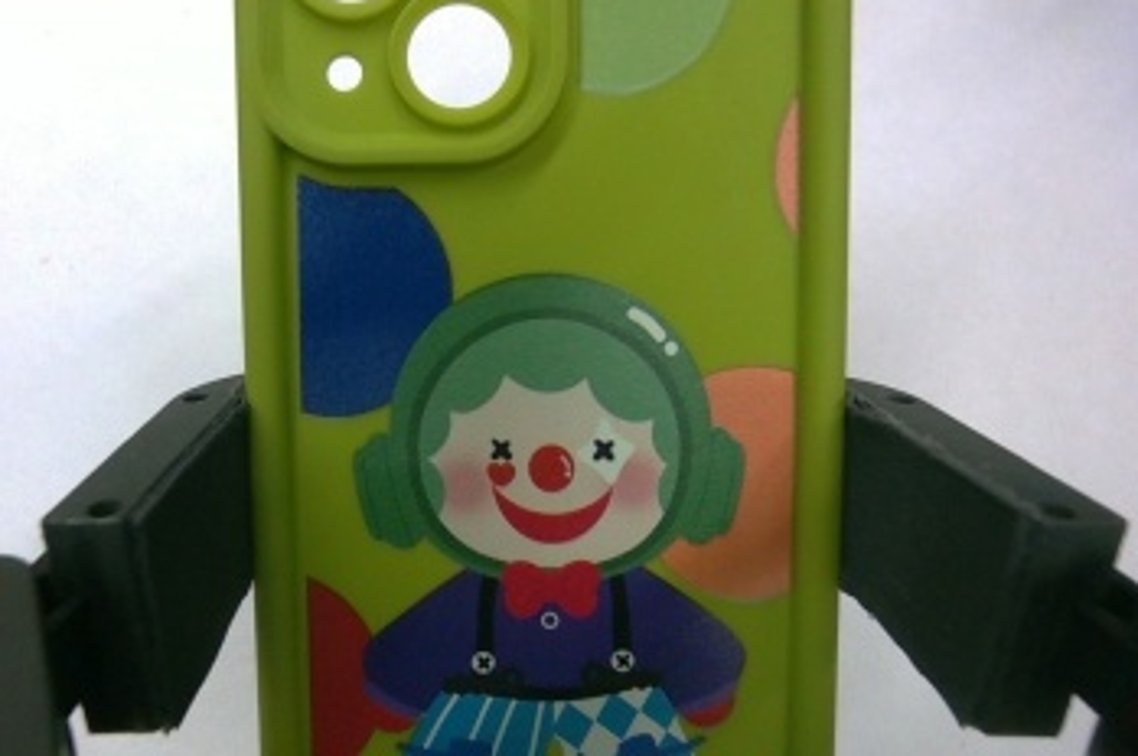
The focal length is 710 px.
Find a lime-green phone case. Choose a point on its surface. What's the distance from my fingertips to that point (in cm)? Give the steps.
Where the fingertips would meet: pixel (539, 412), depth: about 11.4 cm
Lime-green phone case: pixel (542, 145), depth: about 7.8 cm
Ahead = object depth - fingertip depth = 7.8 - 11.4 = -3.6 cm
Right of the fingertips: about -0.3 cm
Down from the fingertips: about -3.2 cm
Distance = sqrt(ahead^2 + right^2 + down^2) = sqrt((-3.6)^2 + (-0.3)^2 + (-3.2)^2) = 4.8 cm
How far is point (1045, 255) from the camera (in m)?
0.189
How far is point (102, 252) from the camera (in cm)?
21.3
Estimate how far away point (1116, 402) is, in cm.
16.7
